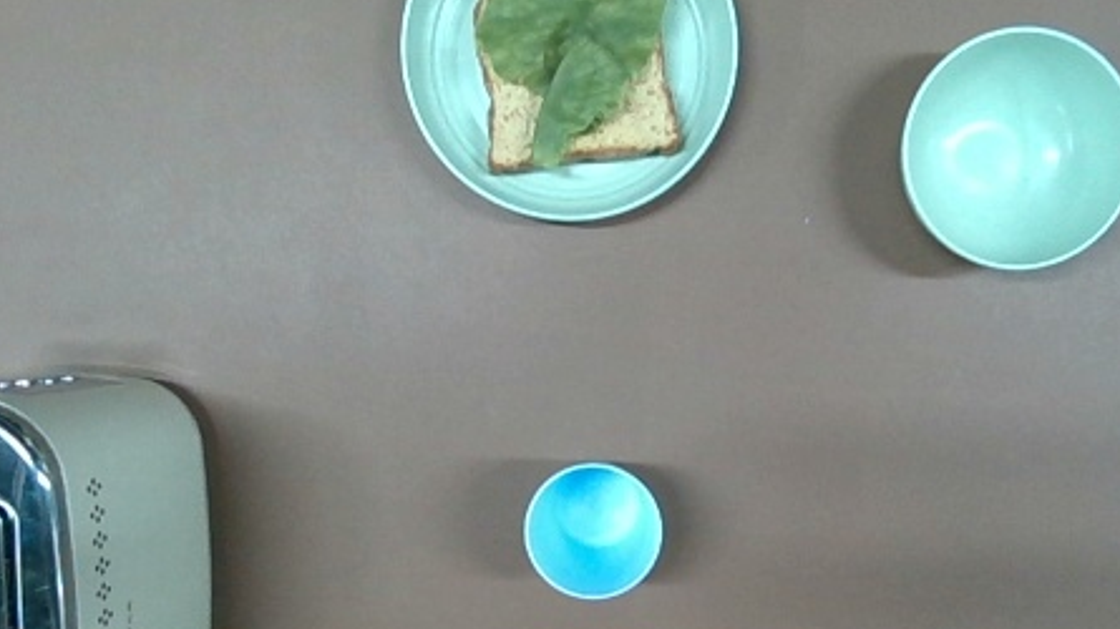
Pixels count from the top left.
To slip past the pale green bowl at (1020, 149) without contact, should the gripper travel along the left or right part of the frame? left
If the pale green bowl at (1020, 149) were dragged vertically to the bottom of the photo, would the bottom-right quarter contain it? yes
